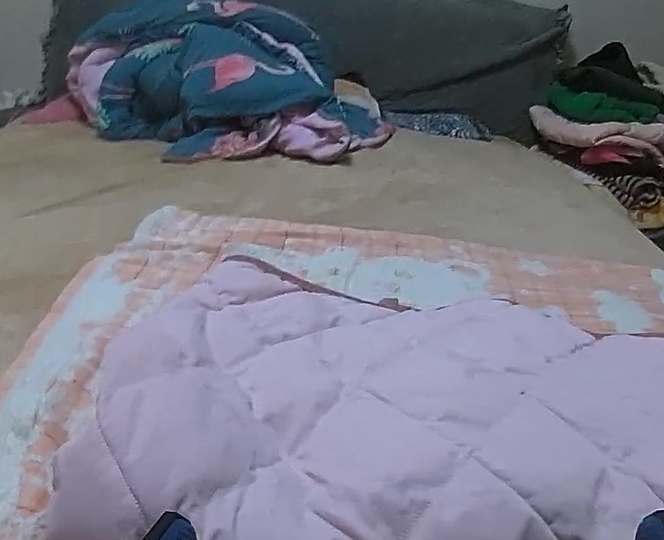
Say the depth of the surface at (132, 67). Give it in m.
1.430

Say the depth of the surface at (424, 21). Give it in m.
2.015

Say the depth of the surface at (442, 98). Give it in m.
2.067

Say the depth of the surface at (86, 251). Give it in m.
0.690

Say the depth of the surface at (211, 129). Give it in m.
1.258

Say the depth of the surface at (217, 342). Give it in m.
0.328

